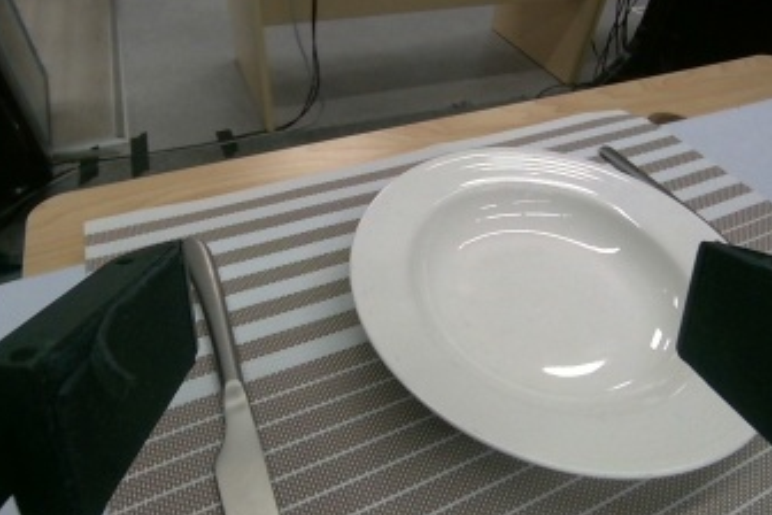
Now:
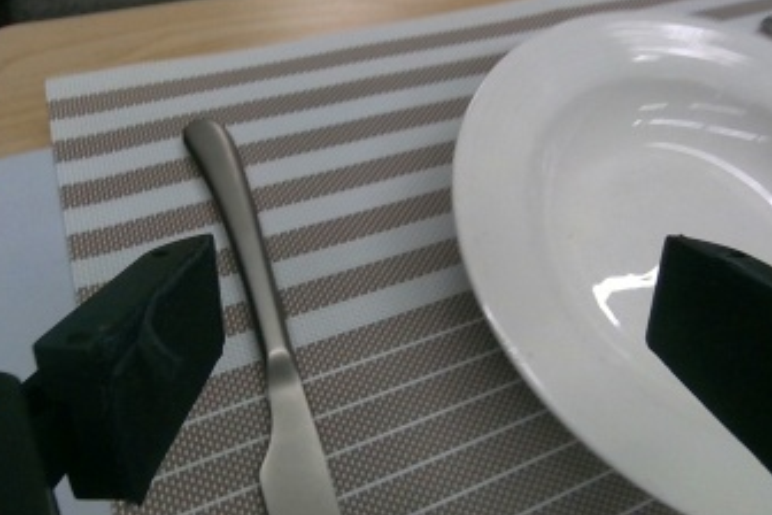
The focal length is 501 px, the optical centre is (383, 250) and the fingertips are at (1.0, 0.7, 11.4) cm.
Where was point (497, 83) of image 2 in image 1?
[386, 196]
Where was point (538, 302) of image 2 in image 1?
[410, 330]
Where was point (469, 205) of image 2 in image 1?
[361, 271]
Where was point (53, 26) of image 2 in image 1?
[92, 191]
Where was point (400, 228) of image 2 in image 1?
[328, 300]
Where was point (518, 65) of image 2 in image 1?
[401, 184]
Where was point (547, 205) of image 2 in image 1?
[427, 275]
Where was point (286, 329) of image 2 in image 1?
[240, 369]
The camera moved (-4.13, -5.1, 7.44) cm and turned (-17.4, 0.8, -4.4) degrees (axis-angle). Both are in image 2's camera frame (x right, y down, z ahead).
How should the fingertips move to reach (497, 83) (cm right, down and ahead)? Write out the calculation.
Match in image 1: (386, 196)
Lens distortion: small
With the camera's turn undone = (386, 196) rotated by (17.4, -0.8, 4.4) degrees = (390, 32)
Parallax in x = 390 - 497 = -107 px
Pixels from centre = 390 - 383 = 7 px
Depth = (focal length * move right - pixels from centre * move ahead) / parallax = (501 * (-4.13) - 7 * 7.44) / (-107) = (-2069.13 - 52.08) / (-107) = -2121.21 / (-107) = 19.8 cm
Right of the camera = (x - centre x) * depth / focal length = (497 - 383) * 19.8 / 501 = 4.5 cm
Down from the camera = (y - centre y) * depth / focal length = (83 - 250) * 19.8 / 501 = -6.6 cm
Offset = (right, down, depth) - fingertips = (4.5, -6.6, 19.8) - (1.0, 0.7, 11.4) = (3.5, -7.3, 8.4) cm
Between the fingers? no
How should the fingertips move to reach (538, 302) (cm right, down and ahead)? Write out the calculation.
Match in image 1: (410, 330)
Lens distortion: small
With the camera's turn undone = (410, 330) rotated by (17.4, -0.8, 4.4) degrees = (403, 178)
Parallax in x = 403 - 538 = -135 px
Pixels from centre = 403 - 383 = 20 px
Depth = (focal length * move right - pixels from centre * move ahead) / parallax = (501 * (-4.13) - 20 * 7.44) / (-135) = (-2069.13 - 148.8) / (-135) = -2217.93 / (-135) = 16.4 cm
Right of the camera = (x - centre x) * depth / focal length = (538 - 383) * 16.4 / 501 = 5.1 cm
Down from the camera = (y - centre y) * depth / focal length = (302 - 250) * 16.4 / 501 = 1.7 cm
Offset = (right, down, depth) - fingertips = (5.1, 1.7, 16.4) - (1.0, 0.7, 11.4) = (4.1, 1.0, 5.0) cm
Between the fingers? no
